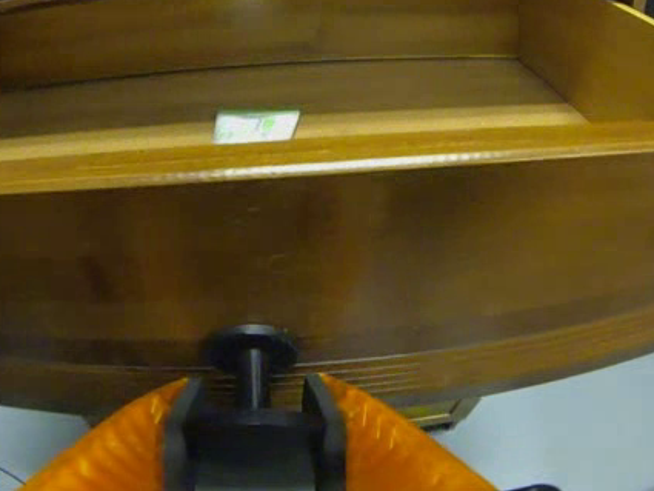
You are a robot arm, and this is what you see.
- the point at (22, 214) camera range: 10.1 cm
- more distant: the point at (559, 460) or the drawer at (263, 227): the point at (559, 460)
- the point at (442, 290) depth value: 13.4 cm
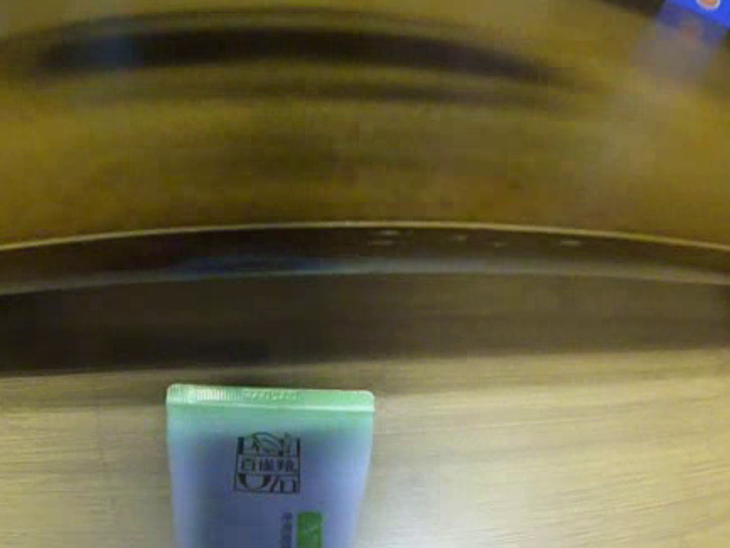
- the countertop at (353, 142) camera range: 7.5 cm
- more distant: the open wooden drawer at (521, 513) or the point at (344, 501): the open wooden drawer at (521, 513)
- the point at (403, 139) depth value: 7.6 cm
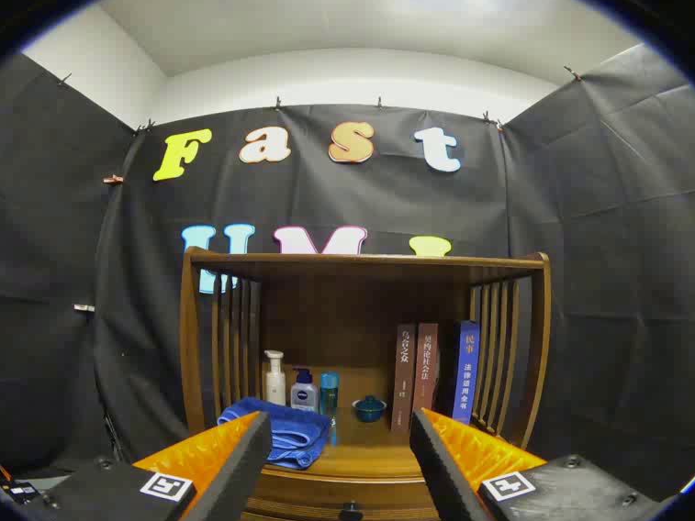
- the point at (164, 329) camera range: 101.8 cm
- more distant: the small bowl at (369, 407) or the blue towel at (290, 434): the small bowl
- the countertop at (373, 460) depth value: 39.4 cm
